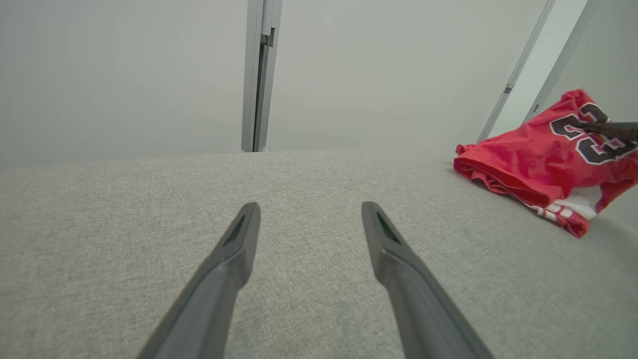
(1) Estimate how far from the lens point x=485, y=236 is. Measure in cm. Format: JSON
Solution: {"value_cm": 22.6}
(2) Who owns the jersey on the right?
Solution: Can't tell from the photo.
(3) camera to the garment at x=531, y=154 distance pls
Measure in cm. Format: JSON
Solution: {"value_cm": 32.8}
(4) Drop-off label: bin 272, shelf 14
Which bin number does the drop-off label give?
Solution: The label gives bin 272.
(5) Can you tell if the metal post at x=257, y=71 is more than 100 centimetres away from the camera? Format: JSON
Solution: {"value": false}
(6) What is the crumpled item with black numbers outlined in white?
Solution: A red sports jersey
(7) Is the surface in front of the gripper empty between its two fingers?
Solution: Yes, there is nothing on the surface between the fingers.
